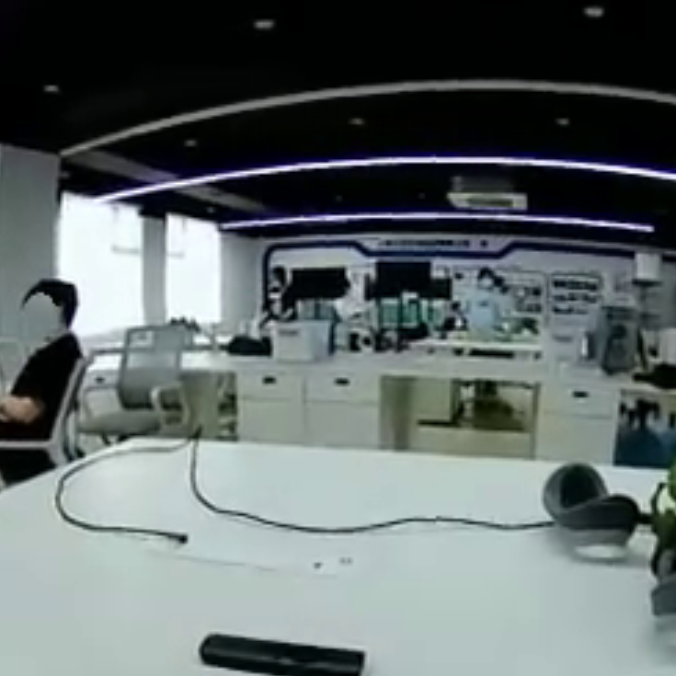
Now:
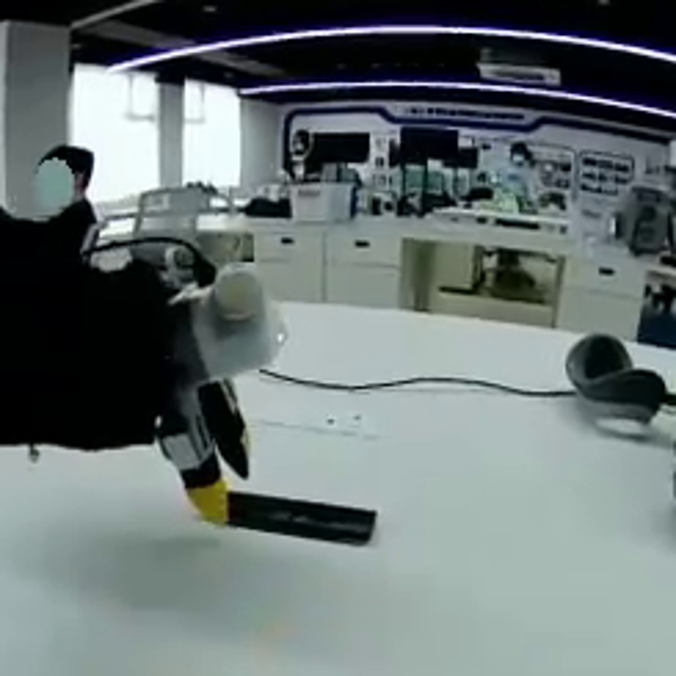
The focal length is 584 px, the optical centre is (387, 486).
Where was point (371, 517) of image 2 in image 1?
[360, 657]
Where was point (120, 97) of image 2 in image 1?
[105, 230]
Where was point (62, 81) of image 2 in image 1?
[50, 208]
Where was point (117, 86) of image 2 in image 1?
[102, 218]
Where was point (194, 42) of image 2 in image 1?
[177, 176]
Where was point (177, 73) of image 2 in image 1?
[161, 207]
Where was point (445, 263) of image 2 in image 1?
[424, 397]
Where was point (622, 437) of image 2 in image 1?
[600, 562]
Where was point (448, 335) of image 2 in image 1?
[428, 474]
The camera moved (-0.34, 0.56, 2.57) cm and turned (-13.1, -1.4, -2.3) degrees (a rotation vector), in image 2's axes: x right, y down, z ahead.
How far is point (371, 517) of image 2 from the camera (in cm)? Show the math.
Same point in image 1: (360, 657)
Lens distortion: small
Without the rotation = (360, 657) rotated by (13.1, 1.4, 2.3) degrees = (371, 518)
Disparity in y = 518 - 517 = 1 px, too small to triangulate
Estimated depth ≈ 50.2 cm
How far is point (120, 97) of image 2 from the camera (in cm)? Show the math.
Same point in image 1: (105, 230)
Lens distortion: too large to triangulate
Estimated depth ≈ 387.9 cm
